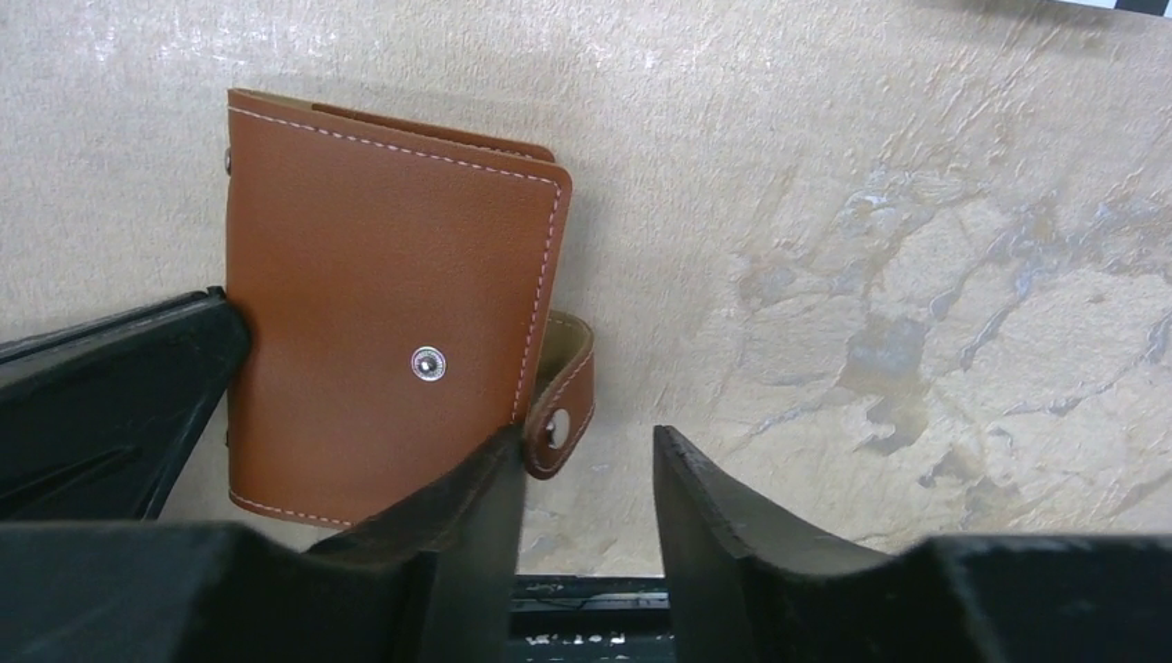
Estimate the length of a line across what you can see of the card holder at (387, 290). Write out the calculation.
Physical span ≈ 7.4 cm
Edges: (241, 308), (547, 308)
Span in pixels = 547 - 241 = 306 px
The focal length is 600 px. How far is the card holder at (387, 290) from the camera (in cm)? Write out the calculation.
Distance = focal length × physical span / span in pixels = 600 × 7.4 / 306 = 14.5 cm
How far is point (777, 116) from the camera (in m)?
0.152
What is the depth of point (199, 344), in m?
0.136
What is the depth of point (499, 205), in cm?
13.4
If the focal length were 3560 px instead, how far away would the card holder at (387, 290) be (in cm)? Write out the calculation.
Distance = focal length × physical span / span in pixels = 3560 × 7.4 / 306 = 86.1 cm
